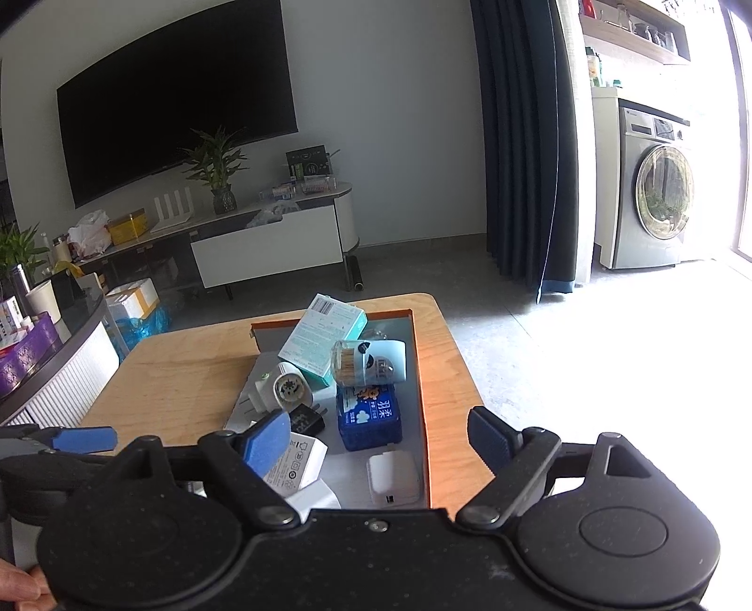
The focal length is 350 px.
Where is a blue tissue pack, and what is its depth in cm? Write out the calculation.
Pixel: (369, 421)
Opposite edges: (337, 420), (399, 413)
Span in the image = √((399 - 337)² + (420 - 413)²) = 62 px
True span ≈ 5.6 cm
Distance from the camera = focal length · true span / span in the image = 350 · 5.6 / 62 = 31.6 cm
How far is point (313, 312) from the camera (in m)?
0.414
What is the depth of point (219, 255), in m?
1.208
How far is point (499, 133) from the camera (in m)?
1.177
